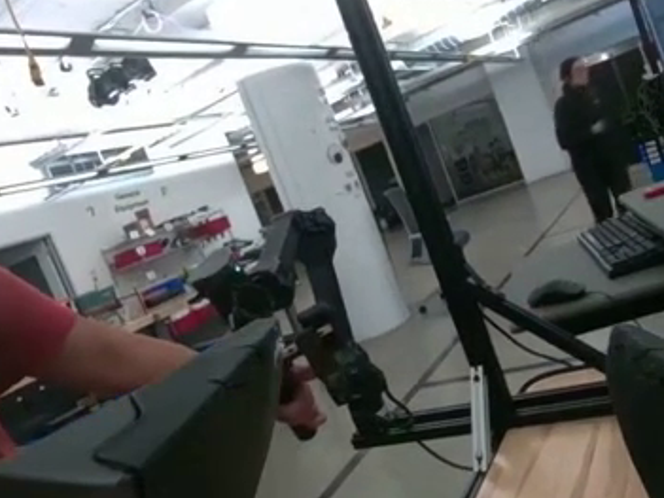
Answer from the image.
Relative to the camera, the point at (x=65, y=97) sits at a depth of 16.7 feet.
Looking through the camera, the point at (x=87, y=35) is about 9.5 feet away.
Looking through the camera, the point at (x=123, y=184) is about 17.7 feet away.
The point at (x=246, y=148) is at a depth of 18.3 feet.
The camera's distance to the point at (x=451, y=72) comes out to 17.4 feet.
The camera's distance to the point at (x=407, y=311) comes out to 15.4 feet.
